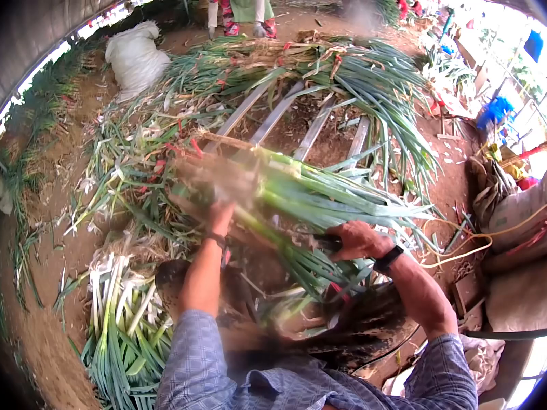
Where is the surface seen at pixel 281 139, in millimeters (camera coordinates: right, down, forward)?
(45, -354, 1099)

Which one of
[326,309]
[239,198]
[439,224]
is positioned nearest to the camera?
[239,198]

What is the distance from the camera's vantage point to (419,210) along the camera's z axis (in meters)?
0.58

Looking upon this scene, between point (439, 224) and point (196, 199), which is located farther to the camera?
point (439, 224)

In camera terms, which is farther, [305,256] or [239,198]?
[239,198]

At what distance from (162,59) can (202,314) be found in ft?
6.60

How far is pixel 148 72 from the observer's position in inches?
50.09

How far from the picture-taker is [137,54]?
1.02 m

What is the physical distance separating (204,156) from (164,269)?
16.52 inches

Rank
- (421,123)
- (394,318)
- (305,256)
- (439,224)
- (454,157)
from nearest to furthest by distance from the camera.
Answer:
1. (394,318)
2. (305,256)
3. (439,224)
4. (454,157)
5. (421,123)

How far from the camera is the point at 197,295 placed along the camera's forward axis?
336 millimetres

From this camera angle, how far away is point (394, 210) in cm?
54.3

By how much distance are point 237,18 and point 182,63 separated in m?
0.70

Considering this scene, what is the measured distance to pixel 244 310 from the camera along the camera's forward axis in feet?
2.26

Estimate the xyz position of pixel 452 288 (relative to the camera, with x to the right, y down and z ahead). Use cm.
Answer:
(83.8, 40.6, 65.5)

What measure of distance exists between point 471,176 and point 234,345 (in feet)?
5.20

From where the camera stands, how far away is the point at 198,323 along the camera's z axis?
0.903ft

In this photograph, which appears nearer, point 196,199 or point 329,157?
point 196,199

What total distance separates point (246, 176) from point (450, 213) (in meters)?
1.11

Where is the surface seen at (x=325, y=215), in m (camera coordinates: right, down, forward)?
(0.142, 0.029, 0.559)

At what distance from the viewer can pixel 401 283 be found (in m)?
0.33

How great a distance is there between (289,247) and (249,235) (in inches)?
5.13

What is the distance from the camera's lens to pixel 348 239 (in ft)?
1.37
